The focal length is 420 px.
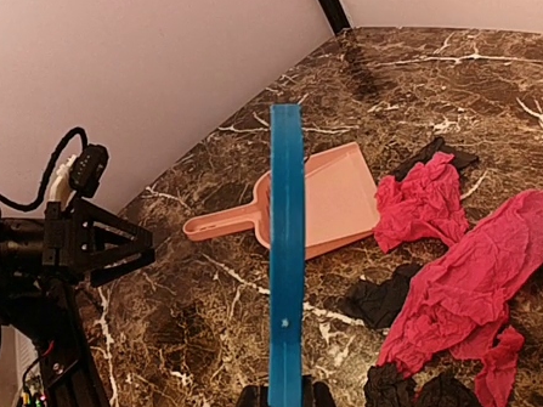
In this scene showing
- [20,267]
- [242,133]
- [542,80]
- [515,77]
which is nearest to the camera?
[20,267]

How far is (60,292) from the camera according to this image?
0.55m

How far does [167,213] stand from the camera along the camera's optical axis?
0.58 m

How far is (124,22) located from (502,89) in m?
0.57

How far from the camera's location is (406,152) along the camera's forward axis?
17.01 inches

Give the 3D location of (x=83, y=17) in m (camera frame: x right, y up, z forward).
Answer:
(-0.304, 0.295, 0.576)

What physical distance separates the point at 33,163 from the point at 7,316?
0.28m

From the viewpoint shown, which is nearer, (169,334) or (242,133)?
(169,334)

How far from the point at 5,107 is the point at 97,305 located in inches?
13.59

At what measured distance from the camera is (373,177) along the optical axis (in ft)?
1.41

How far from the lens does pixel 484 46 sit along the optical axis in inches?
20.09

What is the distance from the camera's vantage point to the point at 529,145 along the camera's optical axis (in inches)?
13.72

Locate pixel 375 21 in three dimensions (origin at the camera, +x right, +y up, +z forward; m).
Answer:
(0.207, 0.361, 0.755)

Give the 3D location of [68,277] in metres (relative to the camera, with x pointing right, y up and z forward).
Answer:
(-0.190, -0.070, 0.356)

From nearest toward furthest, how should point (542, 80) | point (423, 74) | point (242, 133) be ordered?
1. point (542, 80)
2. point (423, 74)
3. point (242, 133)

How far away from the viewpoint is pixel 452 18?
60.1 centimetres

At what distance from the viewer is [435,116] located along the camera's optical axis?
1.479ft

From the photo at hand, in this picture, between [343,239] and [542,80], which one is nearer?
[343,239]

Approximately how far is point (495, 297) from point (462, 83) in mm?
323

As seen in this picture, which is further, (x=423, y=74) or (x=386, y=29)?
(x=386, y=29)

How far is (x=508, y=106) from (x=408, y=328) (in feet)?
0.95

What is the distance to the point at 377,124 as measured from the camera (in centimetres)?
49.6

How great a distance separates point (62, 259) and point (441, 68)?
0.51 meters
